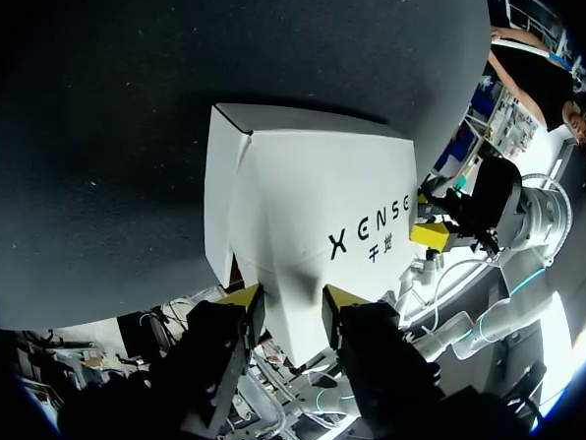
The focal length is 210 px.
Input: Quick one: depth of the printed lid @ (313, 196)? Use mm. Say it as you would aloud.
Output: one hundred seven millimetres
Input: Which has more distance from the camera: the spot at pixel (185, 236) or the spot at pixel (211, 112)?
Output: the spot at pixel (185, 236)
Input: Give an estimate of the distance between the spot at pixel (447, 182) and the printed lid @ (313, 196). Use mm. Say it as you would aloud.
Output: one thousand eight hundred eighteen millimetres
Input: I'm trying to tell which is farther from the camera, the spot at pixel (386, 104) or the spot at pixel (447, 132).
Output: the spot at pixel (447, 132)
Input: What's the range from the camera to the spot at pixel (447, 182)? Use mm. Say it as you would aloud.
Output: one thousand three hundred sixty-four millimetres
